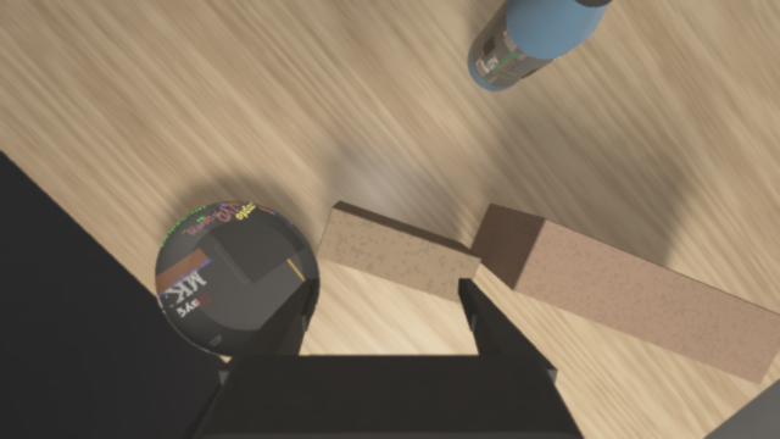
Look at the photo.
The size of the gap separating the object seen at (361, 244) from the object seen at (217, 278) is 0.8 cm.
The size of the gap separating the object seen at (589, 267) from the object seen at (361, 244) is 0.8 cm.
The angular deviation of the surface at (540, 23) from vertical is 22 deg.
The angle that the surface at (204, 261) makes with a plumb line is 90 deg.
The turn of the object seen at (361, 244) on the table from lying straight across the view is 20 deg.
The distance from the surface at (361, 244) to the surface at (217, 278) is 13.8 cm.
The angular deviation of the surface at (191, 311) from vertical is 52 deg.
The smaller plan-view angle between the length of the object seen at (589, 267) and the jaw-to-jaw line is 22 deg.
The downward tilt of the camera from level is 82 deg.
